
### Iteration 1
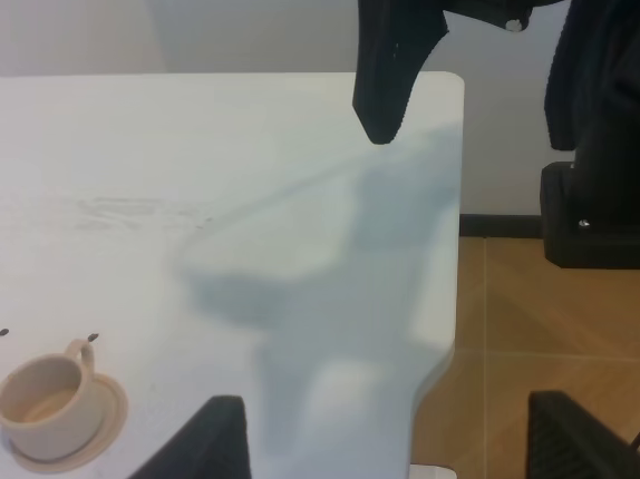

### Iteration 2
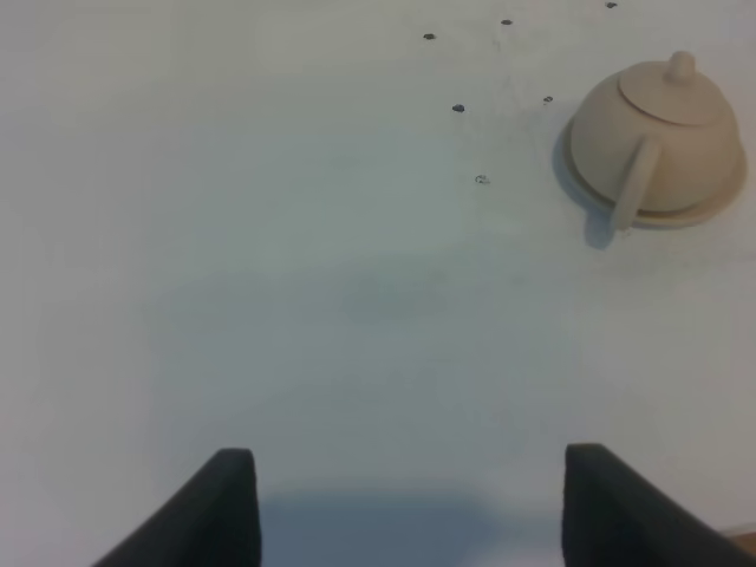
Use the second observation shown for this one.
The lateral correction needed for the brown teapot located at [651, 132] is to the right.
